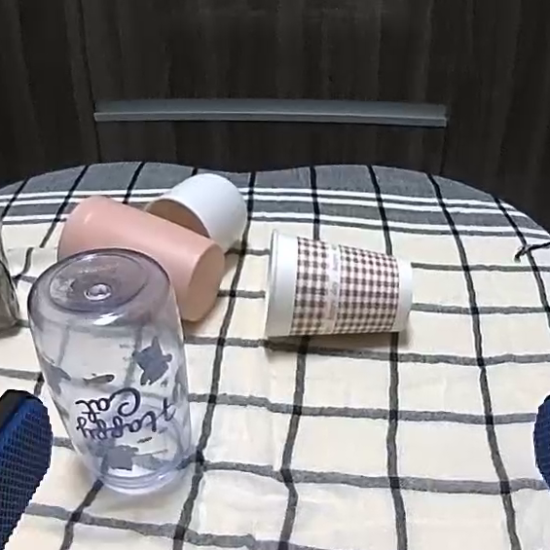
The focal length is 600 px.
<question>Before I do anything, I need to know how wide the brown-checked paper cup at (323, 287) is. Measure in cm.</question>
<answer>Approximately 5.7 centimetres.</answer>
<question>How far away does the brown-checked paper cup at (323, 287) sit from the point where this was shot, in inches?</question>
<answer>14.8 inches, roughly.</answer>
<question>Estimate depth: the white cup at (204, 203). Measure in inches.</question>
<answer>The camera is 17.7 inches from the white cup at (204, 203).</answer>
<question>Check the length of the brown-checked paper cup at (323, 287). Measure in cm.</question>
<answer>I'd say 9.6 centimetres.</answer>
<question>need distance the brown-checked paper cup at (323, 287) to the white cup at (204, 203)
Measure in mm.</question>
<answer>It comes to 125 millimetres.</answer>
